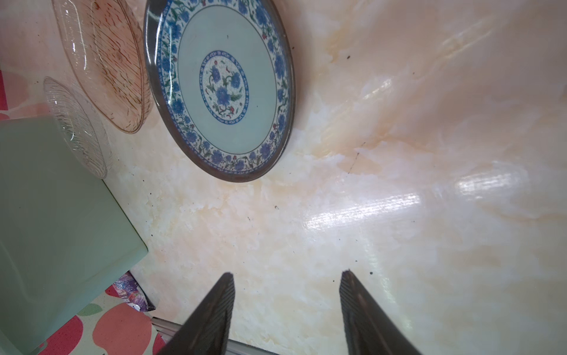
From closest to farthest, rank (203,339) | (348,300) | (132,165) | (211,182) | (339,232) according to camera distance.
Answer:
1. (203,339)
2. (348,300)
3. (339,232)
4. (211,182)
5. (132,165)

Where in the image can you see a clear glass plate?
(77, 126)

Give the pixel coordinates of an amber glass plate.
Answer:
(107, 61)

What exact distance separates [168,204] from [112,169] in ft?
0.504

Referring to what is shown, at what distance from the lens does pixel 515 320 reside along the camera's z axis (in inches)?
5.08

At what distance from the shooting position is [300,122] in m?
0.148

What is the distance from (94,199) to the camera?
0.380 metres

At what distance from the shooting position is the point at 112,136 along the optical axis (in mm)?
305

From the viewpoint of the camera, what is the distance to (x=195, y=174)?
9.37 inches

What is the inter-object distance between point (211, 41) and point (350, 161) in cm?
13.8

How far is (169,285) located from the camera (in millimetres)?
452

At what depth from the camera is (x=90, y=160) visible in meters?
0.389

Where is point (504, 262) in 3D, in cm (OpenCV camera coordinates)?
(13.1, 5.3, 12.0)

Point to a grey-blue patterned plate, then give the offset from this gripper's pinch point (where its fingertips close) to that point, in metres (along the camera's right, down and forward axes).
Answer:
(219,89), offset (-0.056, -0.114, 0.075)

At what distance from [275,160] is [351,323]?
0.101m

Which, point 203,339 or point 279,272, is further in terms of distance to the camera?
point 279,272

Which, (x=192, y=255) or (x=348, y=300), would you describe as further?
(x=192, y=255)

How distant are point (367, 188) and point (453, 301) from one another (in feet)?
0.328

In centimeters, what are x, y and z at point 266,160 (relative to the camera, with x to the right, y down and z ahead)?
(-1.6, -0.7, 16.1)

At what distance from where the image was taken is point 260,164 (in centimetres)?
16.7
